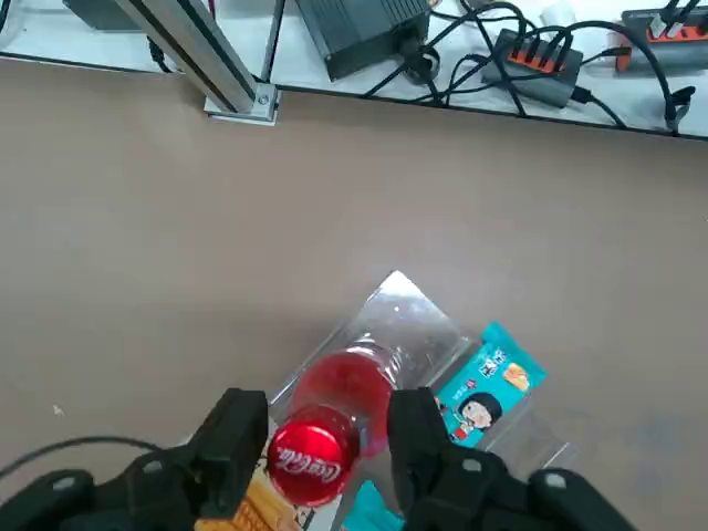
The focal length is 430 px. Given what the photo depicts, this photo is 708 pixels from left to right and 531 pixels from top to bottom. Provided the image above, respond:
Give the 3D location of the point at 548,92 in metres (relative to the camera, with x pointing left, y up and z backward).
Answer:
(-0.202, 0.189, -0.451)

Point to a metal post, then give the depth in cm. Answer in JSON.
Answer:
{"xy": [239, 65], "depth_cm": 44.1}

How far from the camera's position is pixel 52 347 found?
0.505 meters

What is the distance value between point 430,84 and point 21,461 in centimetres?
64.0

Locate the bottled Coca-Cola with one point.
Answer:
(337,398)

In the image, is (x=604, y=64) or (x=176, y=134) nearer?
(x=604, y=64)

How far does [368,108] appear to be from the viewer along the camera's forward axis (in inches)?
19.17

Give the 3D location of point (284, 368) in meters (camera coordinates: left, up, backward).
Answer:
(0.080, -0.109, -0.473)

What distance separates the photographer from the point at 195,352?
485mm

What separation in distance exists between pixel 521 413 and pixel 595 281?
0.158 metres

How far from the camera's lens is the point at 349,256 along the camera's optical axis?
47.5 cm

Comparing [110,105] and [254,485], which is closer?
[254,485]

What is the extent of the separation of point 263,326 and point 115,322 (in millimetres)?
180

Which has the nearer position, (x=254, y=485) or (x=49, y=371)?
(x=254, y=485)

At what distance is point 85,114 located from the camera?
525 millimetres

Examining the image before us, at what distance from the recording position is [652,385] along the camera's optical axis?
0.432m

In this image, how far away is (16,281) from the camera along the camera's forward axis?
51.7 cm

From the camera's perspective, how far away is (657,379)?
0.432 metres

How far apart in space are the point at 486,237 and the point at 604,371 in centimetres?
18.3
